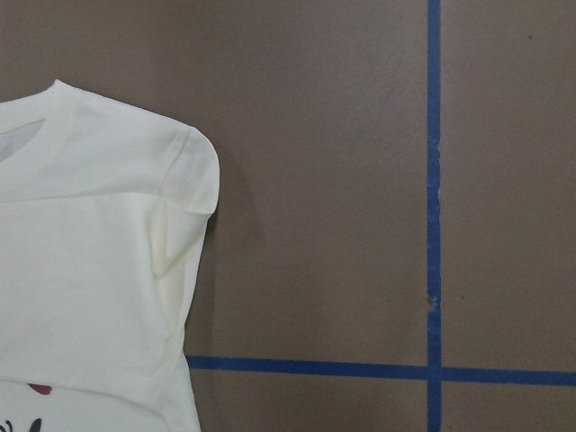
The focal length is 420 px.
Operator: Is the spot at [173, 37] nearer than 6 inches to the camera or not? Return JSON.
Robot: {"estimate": false}
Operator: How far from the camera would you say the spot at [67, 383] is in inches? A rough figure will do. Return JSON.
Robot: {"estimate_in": 13}
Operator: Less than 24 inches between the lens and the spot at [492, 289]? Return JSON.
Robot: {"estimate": true}
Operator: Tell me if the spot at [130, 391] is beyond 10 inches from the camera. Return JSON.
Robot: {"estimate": true}
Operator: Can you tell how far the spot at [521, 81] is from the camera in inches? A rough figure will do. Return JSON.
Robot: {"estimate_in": 13}
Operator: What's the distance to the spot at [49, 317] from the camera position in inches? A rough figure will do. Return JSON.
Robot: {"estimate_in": 14}
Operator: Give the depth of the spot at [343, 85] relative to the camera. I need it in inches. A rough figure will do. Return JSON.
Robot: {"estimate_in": 14}
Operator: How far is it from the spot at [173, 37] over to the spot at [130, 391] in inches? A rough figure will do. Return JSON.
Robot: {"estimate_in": 12}
